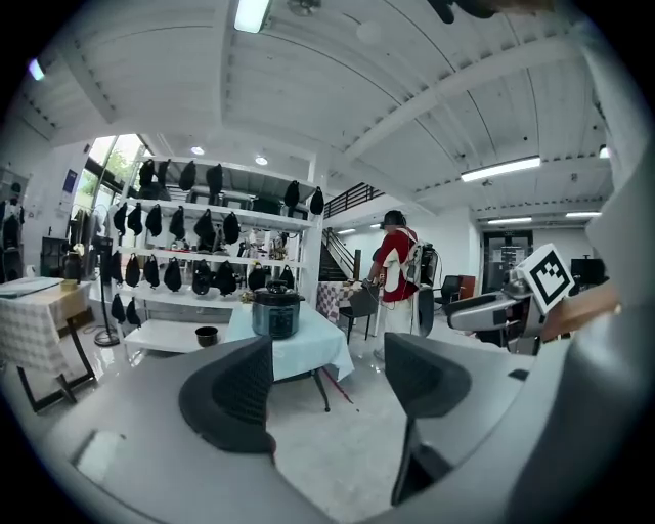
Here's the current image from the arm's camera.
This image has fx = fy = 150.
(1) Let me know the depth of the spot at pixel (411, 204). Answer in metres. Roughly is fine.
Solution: 3.36 metres
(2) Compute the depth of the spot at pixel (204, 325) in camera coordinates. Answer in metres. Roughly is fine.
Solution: 1.48 metres
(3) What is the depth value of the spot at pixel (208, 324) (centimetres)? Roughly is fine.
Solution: 152 centimetres
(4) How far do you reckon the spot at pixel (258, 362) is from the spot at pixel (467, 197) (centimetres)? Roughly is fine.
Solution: 443 centimetres
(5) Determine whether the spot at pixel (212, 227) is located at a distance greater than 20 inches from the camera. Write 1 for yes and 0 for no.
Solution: 1
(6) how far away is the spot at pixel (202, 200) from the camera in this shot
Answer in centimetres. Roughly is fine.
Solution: 118 centimetres
